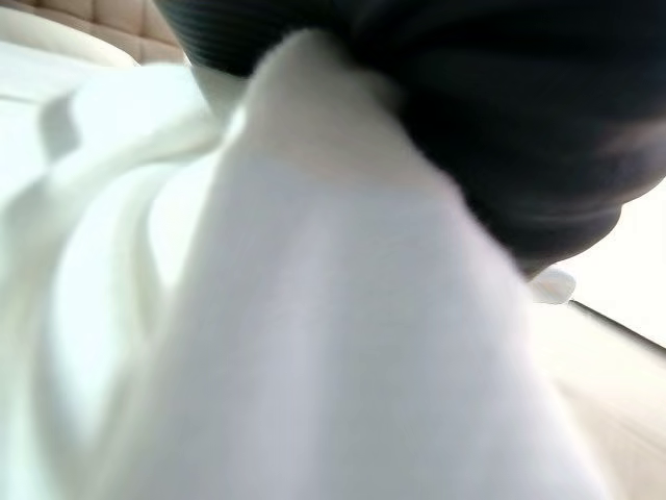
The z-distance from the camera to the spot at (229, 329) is 7 cm.
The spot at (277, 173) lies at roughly 8 cm from the camera.
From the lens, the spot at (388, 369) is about 6 cm away.
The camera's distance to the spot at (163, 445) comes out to 6 cm.
